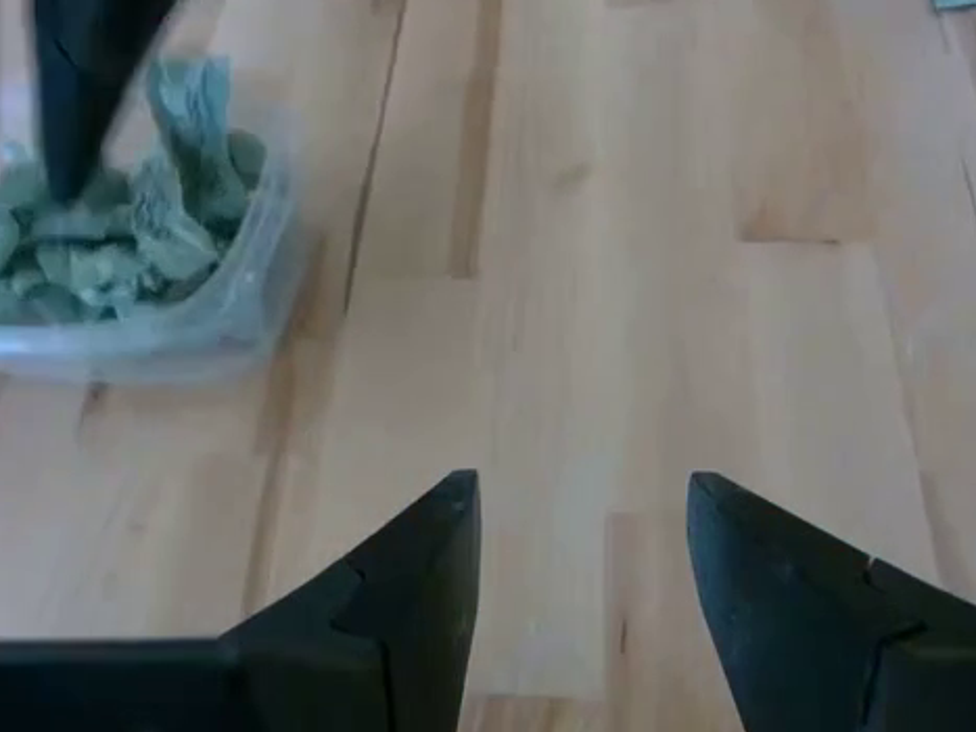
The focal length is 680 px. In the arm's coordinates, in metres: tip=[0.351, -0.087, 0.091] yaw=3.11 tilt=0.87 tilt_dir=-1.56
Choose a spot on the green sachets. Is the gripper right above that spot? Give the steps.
Green sachets: at (80, 226)
Going straight down, the gripper lands at: (581, 608)
Error right in the image ≈ -0.150 m
Error up in the image ≈ 0.108 m
Image right, in the arm's axes = (cos(yaw), sin(yaw)) = (cos(3.11), sin(3.11)) = (-1.000, 0.032)
Image up, in the arm's axes = (-sin(yaw), cos(yaw)) = (-0.032, -1.000)
Move = error right × image right + error up × image up = -0.150 × (-1.000, 0.032) + 0.108 × (-0.032, -1.000) = (0.147, -0.113) m
Goal = tip + move = (0.351, -0.087) + (0.147, -0.113) = (0.498, -0.200) m
Length of the move = √(0.147² + (-0.113)²) = 0.185 m
Lined up (within 0.02 m)? 0.185 ≥ 0.02, so no
